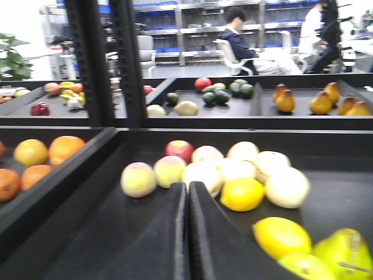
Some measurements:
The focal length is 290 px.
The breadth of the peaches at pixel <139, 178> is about 0.08 m.
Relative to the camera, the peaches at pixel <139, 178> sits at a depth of 0.63 m.
